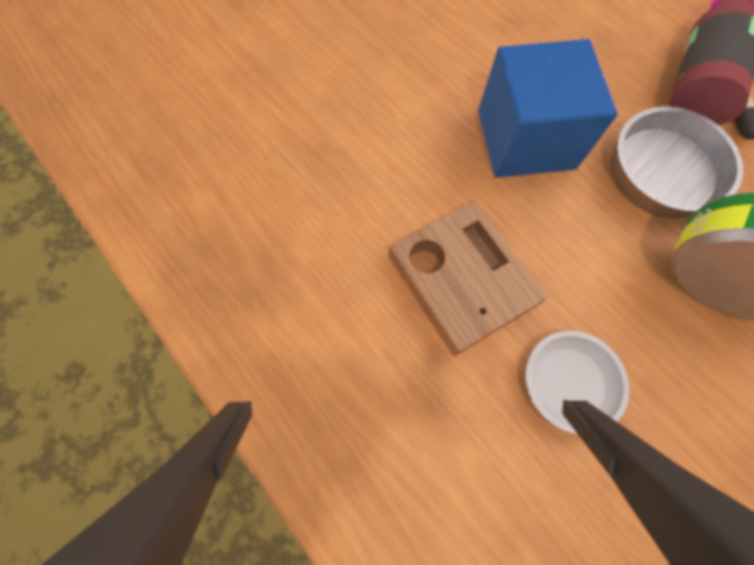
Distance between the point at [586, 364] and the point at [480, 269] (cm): 8.6 cm
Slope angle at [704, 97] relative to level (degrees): 90 degrees
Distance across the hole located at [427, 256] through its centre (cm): 2.3 cm
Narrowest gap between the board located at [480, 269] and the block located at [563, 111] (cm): 3.3 cm
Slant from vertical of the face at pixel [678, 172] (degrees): 90 degrees
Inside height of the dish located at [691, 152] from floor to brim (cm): 1.5 cm
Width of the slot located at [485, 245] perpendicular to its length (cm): 1.3 cm
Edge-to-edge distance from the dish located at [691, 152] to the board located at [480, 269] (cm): 9.7 cm
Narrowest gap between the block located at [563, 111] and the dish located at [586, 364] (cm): 11.7 cm
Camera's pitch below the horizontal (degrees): 70 degrees
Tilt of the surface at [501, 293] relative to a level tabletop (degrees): 0 degrees
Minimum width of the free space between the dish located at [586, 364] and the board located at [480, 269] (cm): 1.9 cm
